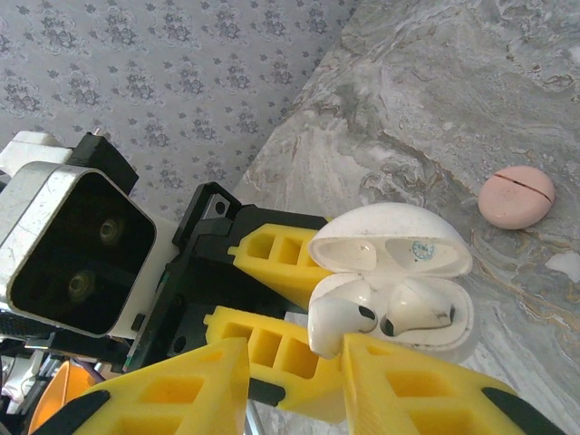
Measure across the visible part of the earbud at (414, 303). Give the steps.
Real span ≈ 1.3 cm
Edges: (410, 279), (419, 328)
Span in pixels = √((419 - 410)² + (328 - 279)²) = 50 px
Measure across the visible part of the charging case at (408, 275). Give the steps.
Real span ≈ 4.6 cm
Edges: (309, 244), (468, 295)
Span in pixels = √((468 - 309)² + (295 - 244)²) = 167 px
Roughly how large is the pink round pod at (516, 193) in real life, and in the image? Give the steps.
Real span ≈ 4.7 cm
Edges: (516, 167), (516, 228)
Span in pixels = 228 - 167 = 61 px
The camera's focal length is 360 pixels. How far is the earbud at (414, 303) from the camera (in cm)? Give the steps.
Depth = focal length · real span / span in pixels = 360 · 1.3 / 50 = 9.4 cm
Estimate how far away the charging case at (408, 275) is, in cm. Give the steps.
Depth = focal length · real span / span in pixels = 360 · 4.6 / 167 = 9.9 cm
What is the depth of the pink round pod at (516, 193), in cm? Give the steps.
Depth = focal length · real span / span in pixels = 360 · 4.7 / 61 = 27.7 cm
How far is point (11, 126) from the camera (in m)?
0.55
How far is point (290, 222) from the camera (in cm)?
13.6
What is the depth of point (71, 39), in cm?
53.9
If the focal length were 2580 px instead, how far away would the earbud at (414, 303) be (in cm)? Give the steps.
Depth = focal length · real span / span in pixels = 2580 · 1.3 / 50 = 67.1 cm
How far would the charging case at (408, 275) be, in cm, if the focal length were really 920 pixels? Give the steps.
Depth = focal length · real span / span in pixels = 920 · 4.6 / 167 = 25.3 cm
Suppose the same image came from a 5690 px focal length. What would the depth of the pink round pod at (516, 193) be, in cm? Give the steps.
Depth = focal length · real span / span in pixels = 5690 · 4.7 / 61 = 438.4 cm
